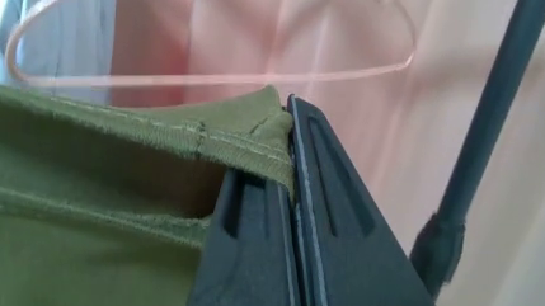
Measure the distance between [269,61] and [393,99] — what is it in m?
0.153

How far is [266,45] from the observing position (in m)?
0.493

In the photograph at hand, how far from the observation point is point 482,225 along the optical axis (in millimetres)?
477

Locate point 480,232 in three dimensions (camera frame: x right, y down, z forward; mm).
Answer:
(236, 90, 481)

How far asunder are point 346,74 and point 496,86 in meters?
0.215

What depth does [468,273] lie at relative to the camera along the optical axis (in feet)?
1.652

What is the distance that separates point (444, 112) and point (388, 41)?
3.87 inches

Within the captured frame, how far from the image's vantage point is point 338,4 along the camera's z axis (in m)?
0.448

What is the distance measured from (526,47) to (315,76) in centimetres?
25.5

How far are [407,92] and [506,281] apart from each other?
249mm

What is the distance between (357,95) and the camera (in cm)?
47.3

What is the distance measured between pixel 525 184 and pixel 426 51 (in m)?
0.179

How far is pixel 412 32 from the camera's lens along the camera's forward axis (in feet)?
1.405

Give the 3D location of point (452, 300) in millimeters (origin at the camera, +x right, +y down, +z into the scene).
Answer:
(219, 178, 517)

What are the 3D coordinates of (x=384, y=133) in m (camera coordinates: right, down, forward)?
(0.128, -0.023, 0.477)

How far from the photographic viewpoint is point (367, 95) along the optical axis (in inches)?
18.44

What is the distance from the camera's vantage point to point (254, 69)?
512 mm

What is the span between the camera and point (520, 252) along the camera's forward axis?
47.4 cm
